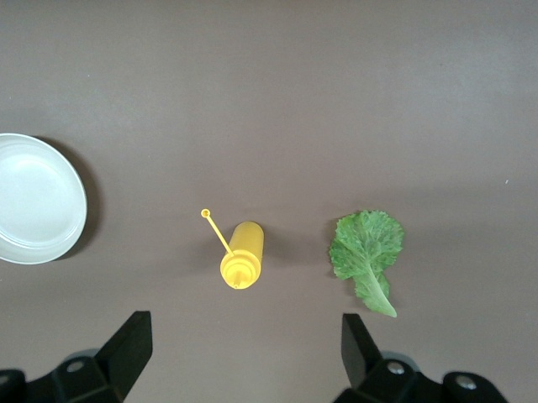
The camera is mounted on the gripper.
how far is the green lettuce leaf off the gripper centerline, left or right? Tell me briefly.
16.1 cm right or so.
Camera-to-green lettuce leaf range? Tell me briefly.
Roughly 49.5 cm from the viewpoint.
